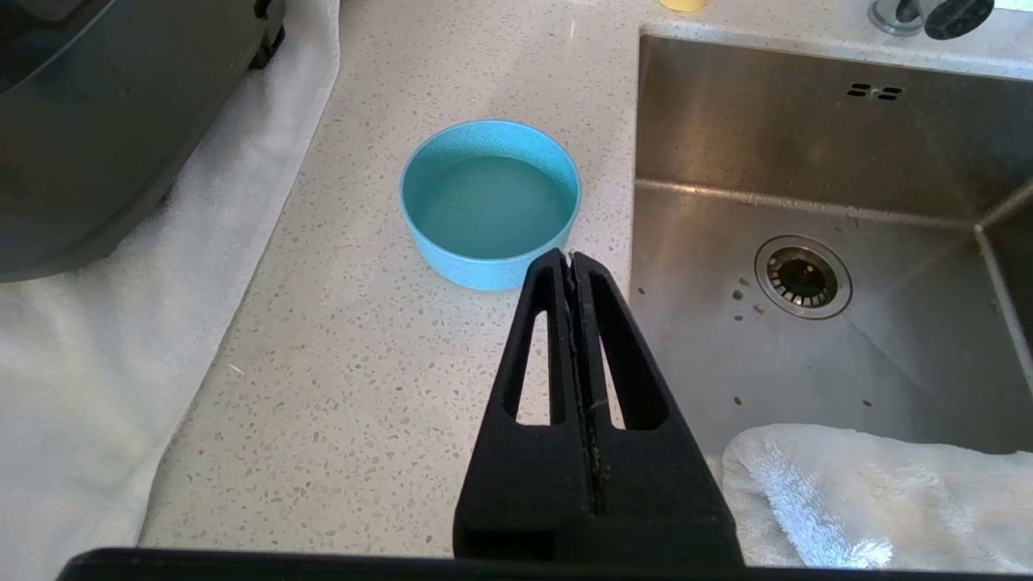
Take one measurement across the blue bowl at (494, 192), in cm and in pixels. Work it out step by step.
Real size ≈ 11.9 cm
Edges: (424, 257), (552, 140)
Size in the image = √((552 - 424)² + (257 - 140)²) = 173 px
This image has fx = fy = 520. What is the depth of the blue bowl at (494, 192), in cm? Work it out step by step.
Depth = focal length × real size / size in the image = 520 × 11.9 / 173 = 35.8 cm
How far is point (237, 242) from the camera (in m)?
0.358
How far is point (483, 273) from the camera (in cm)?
32.2
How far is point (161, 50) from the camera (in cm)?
30.1
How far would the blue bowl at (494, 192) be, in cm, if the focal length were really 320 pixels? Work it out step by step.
Depth = focal length × real size / size in the image = 320 × 11.9 / 173 = 22.0 cm
